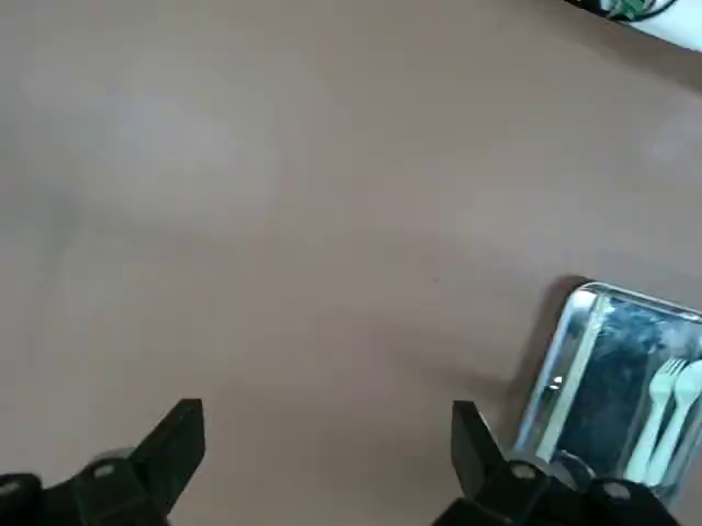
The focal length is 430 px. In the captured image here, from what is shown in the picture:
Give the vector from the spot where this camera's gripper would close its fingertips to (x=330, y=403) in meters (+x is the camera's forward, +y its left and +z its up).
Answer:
(0.318, 0.016, -0.100)

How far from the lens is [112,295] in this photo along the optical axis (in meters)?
0.446

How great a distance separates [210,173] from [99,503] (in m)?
0.393

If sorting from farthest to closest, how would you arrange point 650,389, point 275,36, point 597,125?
point 650,389 → point 597,125 → point 275,36

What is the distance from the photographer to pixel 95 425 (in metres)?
0.463

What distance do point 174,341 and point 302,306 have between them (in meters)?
0.142

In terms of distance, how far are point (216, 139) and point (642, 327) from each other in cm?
50.4

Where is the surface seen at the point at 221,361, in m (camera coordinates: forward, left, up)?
(0.461, 0.143, -0.100)

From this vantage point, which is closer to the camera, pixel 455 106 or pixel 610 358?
pixel 455 106

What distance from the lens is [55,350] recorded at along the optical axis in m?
0.450

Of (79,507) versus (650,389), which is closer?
(79,507)

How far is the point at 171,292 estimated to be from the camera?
449 millimetres

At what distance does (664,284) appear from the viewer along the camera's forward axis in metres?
0.475

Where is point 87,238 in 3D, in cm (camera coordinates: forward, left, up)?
(43.7, 27.5, 3.2)

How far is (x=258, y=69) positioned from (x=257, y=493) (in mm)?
462

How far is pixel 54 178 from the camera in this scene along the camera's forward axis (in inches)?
16.84

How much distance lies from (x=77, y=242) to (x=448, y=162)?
1.295 feet

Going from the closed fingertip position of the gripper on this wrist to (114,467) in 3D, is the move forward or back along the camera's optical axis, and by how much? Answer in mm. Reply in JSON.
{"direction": "back", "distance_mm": 58}

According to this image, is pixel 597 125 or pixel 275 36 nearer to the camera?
pixel 275 36

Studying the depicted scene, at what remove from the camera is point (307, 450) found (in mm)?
480

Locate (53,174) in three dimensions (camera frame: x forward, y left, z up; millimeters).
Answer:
(427, 304, 96)

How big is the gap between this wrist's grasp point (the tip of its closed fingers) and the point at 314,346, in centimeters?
31.2

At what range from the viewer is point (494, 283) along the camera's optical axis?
46.6cm

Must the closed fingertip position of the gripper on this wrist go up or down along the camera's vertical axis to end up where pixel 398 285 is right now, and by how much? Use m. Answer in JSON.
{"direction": "up", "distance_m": 0.033}

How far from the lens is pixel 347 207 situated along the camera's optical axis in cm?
44.7

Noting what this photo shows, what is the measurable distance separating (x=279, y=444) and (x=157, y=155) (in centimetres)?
33.8

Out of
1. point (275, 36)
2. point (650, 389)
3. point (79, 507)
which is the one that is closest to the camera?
point (79, 507)
